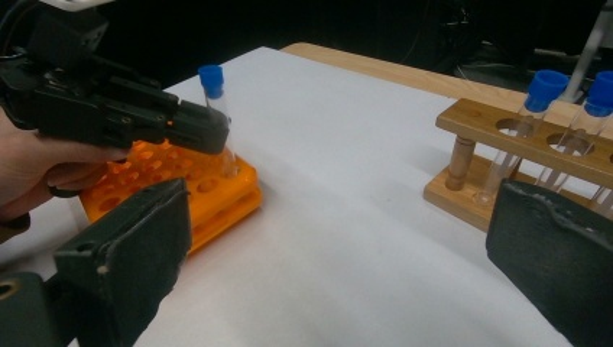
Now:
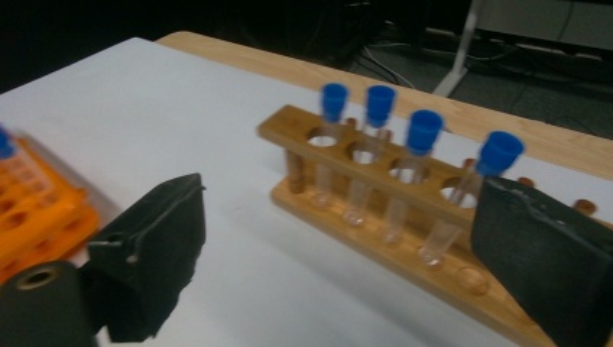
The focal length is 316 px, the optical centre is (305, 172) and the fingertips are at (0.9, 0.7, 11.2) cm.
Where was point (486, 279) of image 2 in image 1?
out of view
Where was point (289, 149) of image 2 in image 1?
[470, 140]
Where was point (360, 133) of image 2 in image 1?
[560, 127]
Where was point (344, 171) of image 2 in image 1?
[551, 161]
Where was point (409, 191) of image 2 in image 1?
out of view
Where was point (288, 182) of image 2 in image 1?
[444, 179]
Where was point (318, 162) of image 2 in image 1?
[509, 154]
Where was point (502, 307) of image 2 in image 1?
out of view
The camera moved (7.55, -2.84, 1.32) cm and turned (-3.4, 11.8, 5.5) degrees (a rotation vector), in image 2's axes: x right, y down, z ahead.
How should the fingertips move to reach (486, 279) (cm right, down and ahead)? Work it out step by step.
Same point in image 1: out of view, so can't triangulate
Depth by eye ~ 20.6 cm
Right of the camera ~ 11.9 cm
Down from the camera ~ 7.1 cm
From the fingertips = (right, down, depth) - fingertips = (11.9, 7.1, 20.6) - (0.9, 0.7, 11.2) = (11.0, 6.4, 9.4) cm
Between the fingers? no
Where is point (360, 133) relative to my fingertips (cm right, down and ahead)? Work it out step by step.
Same point in image 1: (560, 127)
Lens distortion: small
Corrected for the turn = (560, 127) rotated by (3.4, -11.8, -5.5) degrees = (463, 96)
Disparity in x = 463 - 360 = 103 px
Pixels from centre = 463 - 305 = 158 px
Depth = (focal length * move right - pixels from centre * move ahead) / disparity = (316 * 7.55 - 158 * 1.32) / 103 = (2385.8 - 208.56) / 103 = 2177.24 / 103 = 21.1 cm
Right of the camera = (x - centre x) * depth / focal length = (360 - 305) * 21.1 / 316 = 3.7 cm
Down from the camera = (y - centre y) * depth / focal length = (133 - 172) * 21.1 / 316 = -2.6 cm
From the fingertips = (right, down, depth) - fingertips = (3.7, -2.6, 21.1) - (0.9, 0.7, 11.2) = (2.8, -3.3, 9.9) cm
Between the fingers? no
